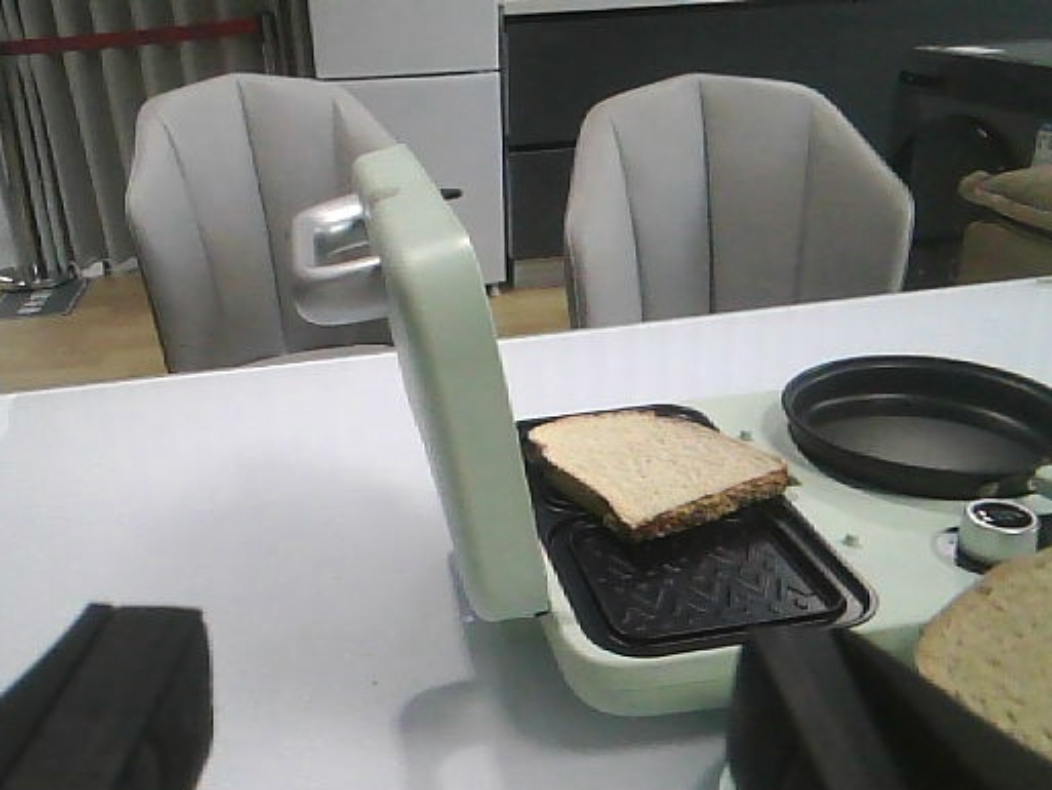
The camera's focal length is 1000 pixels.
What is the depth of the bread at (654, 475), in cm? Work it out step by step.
Real size ≈ 12.7 cm
Endpoints: (548, 475), (786, 475)
Apparent size = 786 - 548 = 238 px
Depth = focal length · real size / apparent size = 1000 · 12.7 / 238 = 53.4 cm
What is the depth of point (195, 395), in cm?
86.6
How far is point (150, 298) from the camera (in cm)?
158.6
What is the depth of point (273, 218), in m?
1.712
